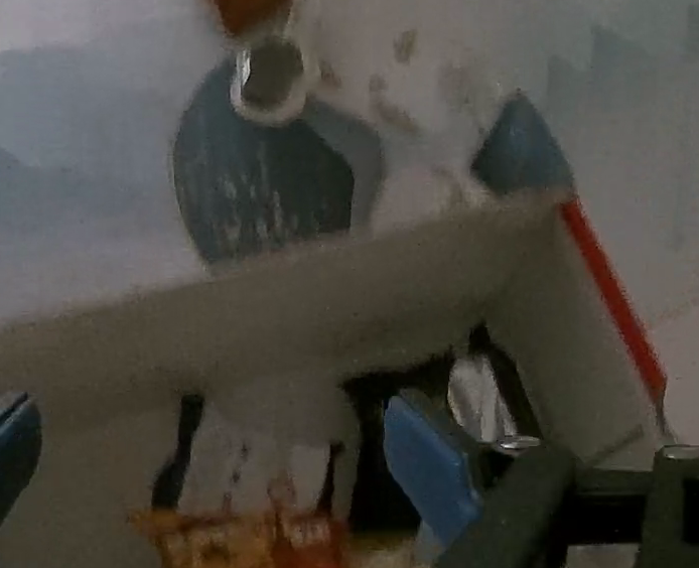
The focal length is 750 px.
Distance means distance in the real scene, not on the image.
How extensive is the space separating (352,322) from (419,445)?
0.210 meters

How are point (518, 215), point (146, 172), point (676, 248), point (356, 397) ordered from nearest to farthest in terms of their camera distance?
point (518, 215) < point (356, 397) < point (146, 172) < point (676, 248)

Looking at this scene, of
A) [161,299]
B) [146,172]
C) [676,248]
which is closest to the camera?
[161,299]

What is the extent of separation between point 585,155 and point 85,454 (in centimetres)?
35.1

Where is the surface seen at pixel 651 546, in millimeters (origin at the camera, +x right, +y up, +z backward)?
(35, -30, -78)

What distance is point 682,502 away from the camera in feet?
0.288

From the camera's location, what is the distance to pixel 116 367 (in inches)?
11.34

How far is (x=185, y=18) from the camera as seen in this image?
1.519 feet

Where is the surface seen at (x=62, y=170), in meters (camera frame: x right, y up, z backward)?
(-0.158, 0.062, -0.394)

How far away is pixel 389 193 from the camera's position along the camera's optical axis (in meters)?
0.428

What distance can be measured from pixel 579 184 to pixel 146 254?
0.878 feet

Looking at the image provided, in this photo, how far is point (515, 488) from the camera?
0.312 ft

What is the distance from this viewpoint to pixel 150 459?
328mm

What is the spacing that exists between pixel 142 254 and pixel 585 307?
0.220 metres

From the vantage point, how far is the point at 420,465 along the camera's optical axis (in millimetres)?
127

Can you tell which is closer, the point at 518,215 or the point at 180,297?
the point at 180,297

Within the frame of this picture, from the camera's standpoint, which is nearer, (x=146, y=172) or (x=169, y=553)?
(x=169, y=553)

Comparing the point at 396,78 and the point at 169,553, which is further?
the point at 396,78

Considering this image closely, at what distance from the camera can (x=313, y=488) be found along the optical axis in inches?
12.79

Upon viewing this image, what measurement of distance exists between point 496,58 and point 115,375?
343 millimetres

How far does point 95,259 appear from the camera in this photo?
1.224 feet

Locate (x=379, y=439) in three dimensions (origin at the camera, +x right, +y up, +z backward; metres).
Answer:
(0.015, -0.072, -0.345)

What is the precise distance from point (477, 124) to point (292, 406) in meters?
0.222
